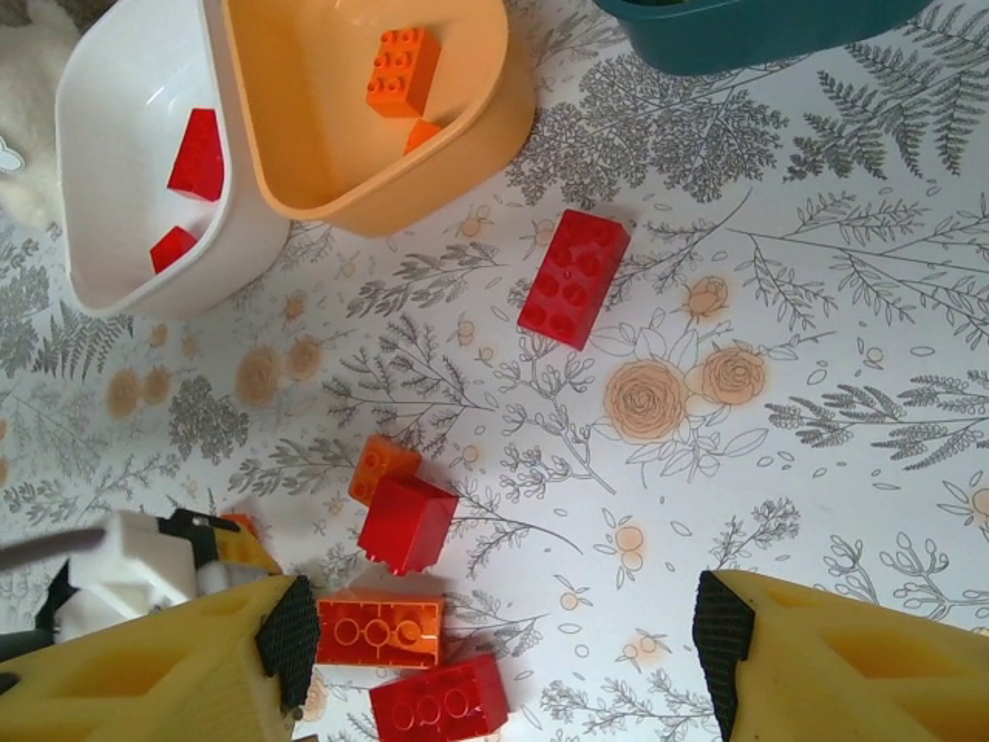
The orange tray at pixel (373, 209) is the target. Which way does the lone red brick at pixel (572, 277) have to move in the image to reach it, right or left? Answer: left
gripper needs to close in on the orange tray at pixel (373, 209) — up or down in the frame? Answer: up
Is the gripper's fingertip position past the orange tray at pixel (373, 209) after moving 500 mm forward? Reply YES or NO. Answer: YES
